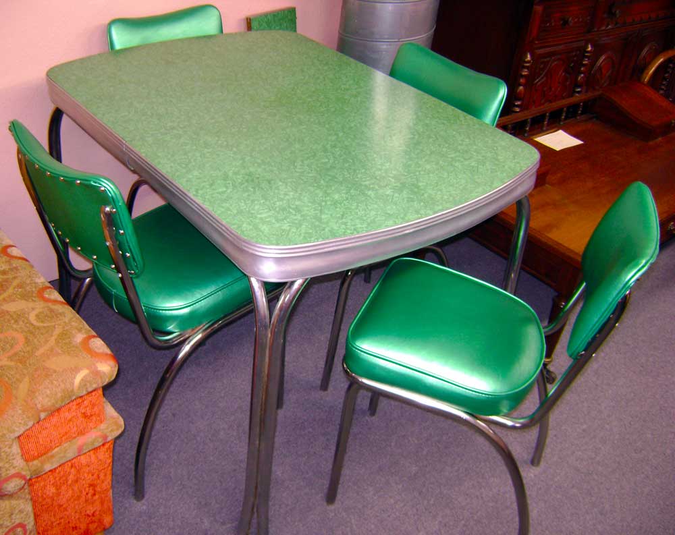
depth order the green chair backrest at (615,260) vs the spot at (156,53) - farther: spot at (156,53)
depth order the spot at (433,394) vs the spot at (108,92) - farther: spot at (108,92)
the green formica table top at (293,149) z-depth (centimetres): 211
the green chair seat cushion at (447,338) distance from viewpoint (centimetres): 204
